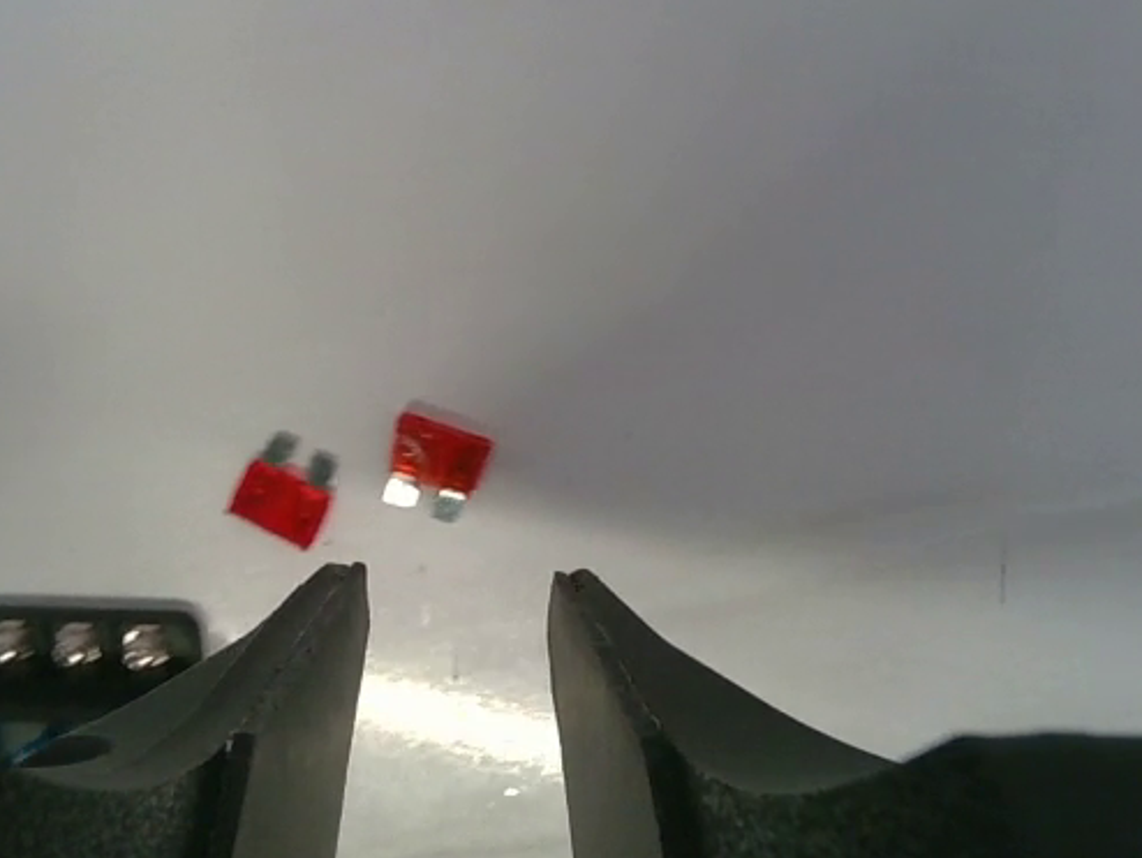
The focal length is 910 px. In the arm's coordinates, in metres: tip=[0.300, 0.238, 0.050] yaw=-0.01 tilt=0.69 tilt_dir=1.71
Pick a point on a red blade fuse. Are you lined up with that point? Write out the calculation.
Red blade fuse: pixel (438, 454)
Where the gripper would land if it went straight down: (468, 533)
Gap right in the picture ≈ -0.005 m
Gap up in the picture ≈ 0.017 m
Picture right, in the arm's axes = (cos(yaw), sin(yaw)) = (cos(-0.01), sin(-0.01)) = (1.000, -0.010)
Picture up, in the arm's axes = (-sin(yaw), cos(yaw)) = (0.010, 1.000)
Move = gap right × picture right + gap up × picture up = -0.005 × (1.000, -0.010) + 0.017 × (0.010, 1.000) = (-0.005, 0.017) m
Goal = tip + move = (0.300, 0.238) + (-0.005, 0.017) = (0.295, 0.255) m
Distance to move = √((-0.005)² + 0.017²) = 0.018 m
Lined up (within 0.02 m)? 0.018 < 0.02, so yes
